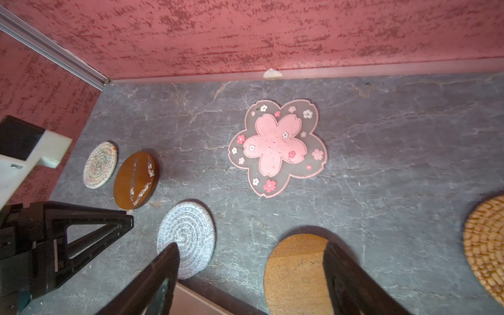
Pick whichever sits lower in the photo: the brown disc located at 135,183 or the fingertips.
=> The fingertips are lower in the photo.
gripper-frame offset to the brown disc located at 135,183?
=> Using the gripper's own axes, the move from the fingertips to the brown disc located at 135,183 is 22.5 centimetres to the left, 11.5 centimetres down and 22.3 centimetres forward.
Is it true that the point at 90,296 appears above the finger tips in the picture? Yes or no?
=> No.
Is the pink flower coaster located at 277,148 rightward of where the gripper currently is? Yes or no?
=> Yes.
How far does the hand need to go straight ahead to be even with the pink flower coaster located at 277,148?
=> Looks like 18.9 centimetres.
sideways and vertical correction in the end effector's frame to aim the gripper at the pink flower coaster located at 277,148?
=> Go 4.3 centimetres to the right and 2.7 centimetres down.
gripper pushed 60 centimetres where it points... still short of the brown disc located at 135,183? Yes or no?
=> No.
